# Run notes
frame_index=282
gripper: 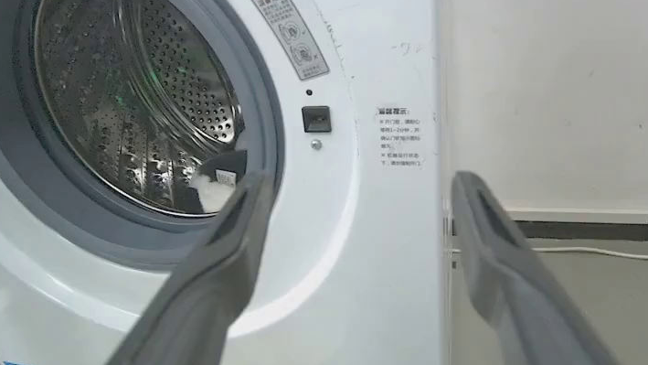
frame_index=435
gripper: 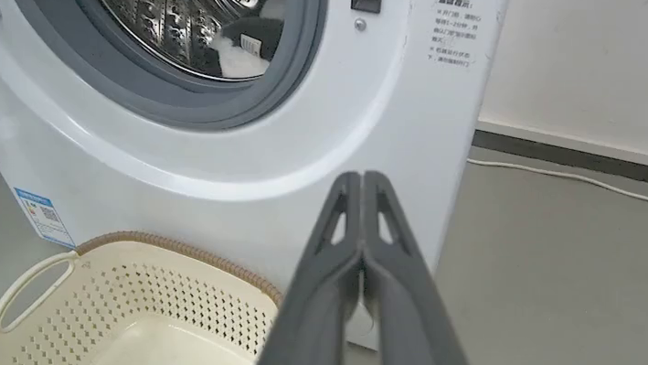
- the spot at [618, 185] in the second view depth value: 840 millimetres
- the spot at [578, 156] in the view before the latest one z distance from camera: 806 millimetres
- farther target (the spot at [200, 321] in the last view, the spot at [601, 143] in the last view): the spot at [601, 143] in the last view
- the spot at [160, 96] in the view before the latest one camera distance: 713 millimetres
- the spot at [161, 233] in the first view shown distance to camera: 530 millimetres
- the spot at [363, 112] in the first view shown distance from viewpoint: 340 millimetres
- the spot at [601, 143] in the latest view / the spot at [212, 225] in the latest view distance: 742 millimetres
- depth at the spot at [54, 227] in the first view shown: 524 millimetres
